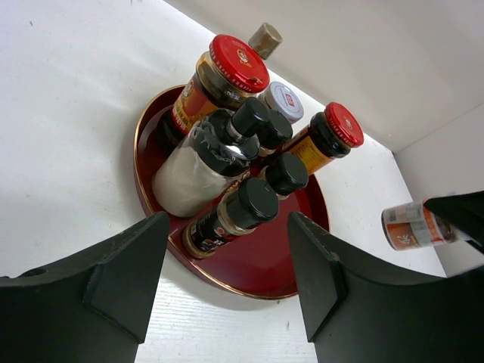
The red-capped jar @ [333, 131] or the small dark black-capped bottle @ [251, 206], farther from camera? It's the red-capped jar.
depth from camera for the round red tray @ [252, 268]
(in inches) About 13.3 in from the camera.
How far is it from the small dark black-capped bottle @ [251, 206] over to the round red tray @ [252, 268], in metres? Somewhere around 0.135 m.
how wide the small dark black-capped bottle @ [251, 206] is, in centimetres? About 3.4 cm across.
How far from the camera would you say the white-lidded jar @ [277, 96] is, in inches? It's 14.6 in away.
